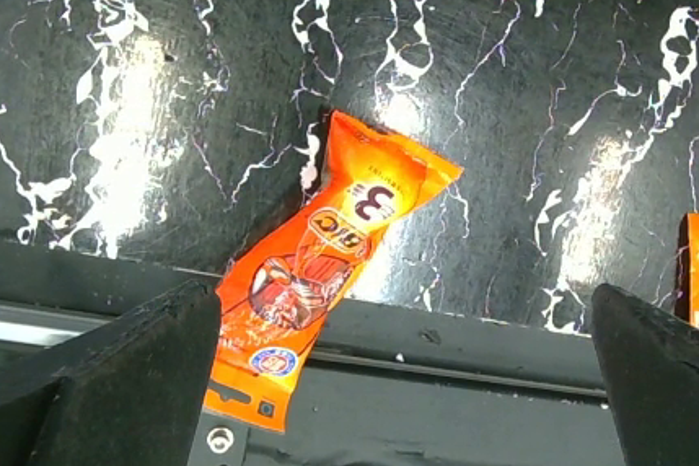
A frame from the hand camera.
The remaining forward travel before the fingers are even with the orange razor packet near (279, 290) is 9 cm.
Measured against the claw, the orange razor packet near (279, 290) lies left.
